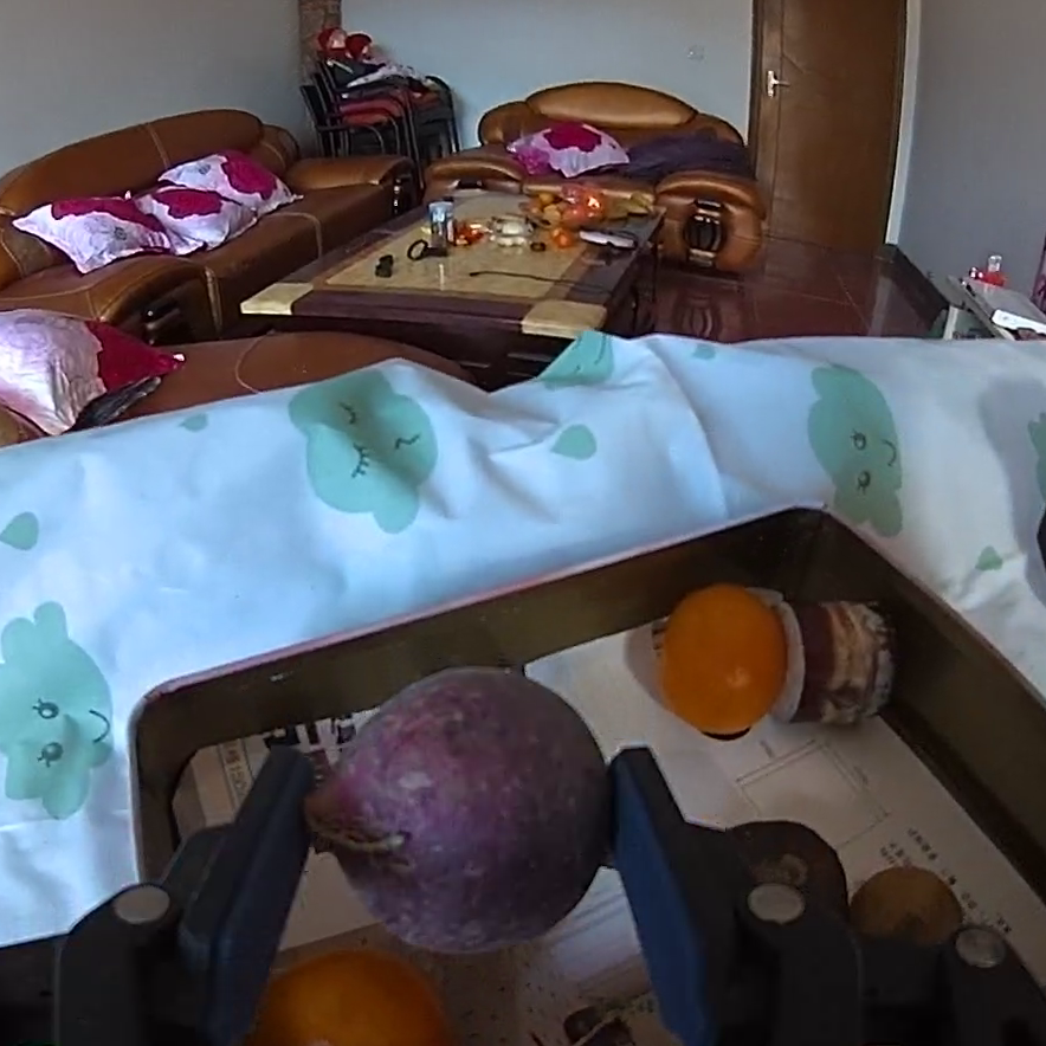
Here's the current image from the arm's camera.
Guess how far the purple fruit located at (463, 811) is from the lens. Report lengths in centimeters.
9.5
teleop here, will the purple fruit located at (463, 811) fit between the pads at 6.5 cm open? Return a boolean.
true
